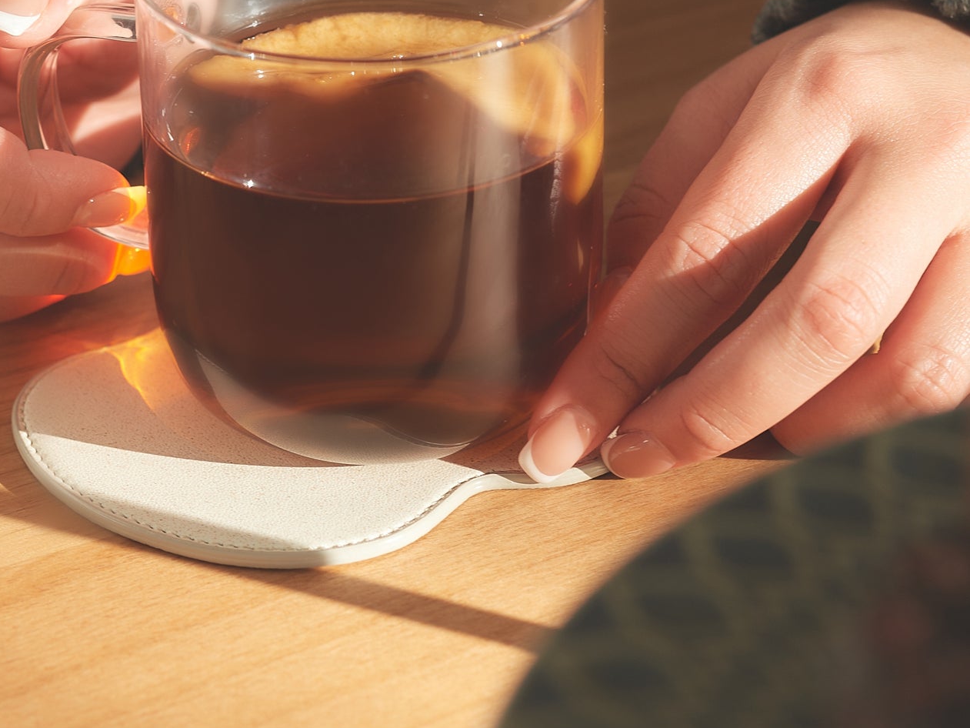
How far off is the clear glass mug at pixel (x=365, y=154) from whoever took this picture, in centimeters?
38.9cm

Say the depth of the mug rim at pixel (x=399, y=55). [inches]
16.1in

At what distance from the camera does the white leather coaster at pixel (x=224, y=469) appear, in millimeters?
423mm

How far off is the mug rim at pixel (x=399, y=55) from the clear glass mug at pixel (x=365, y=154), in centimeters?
2.7cm

